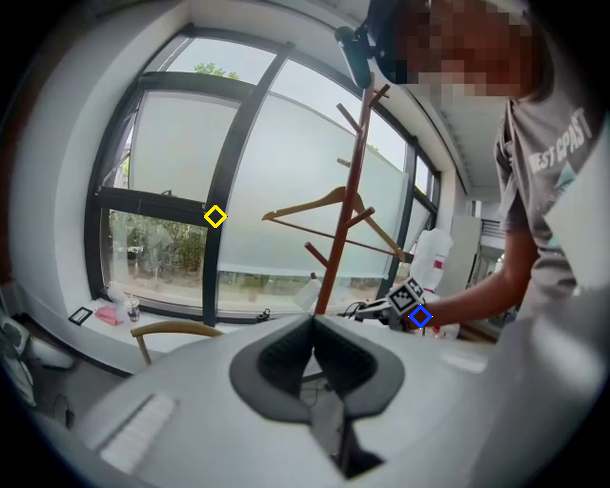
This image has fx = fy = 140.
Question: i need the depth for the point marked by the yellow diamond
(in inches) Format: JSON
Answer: {"answer_in": 26.9}

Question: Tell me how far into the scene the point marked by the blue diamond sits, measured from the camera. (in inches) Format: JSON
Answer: {"answer_in": 12.1}

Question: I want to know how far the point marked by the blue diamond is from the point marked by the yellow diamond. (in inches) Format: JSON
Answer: {"answer_in": 37.2}

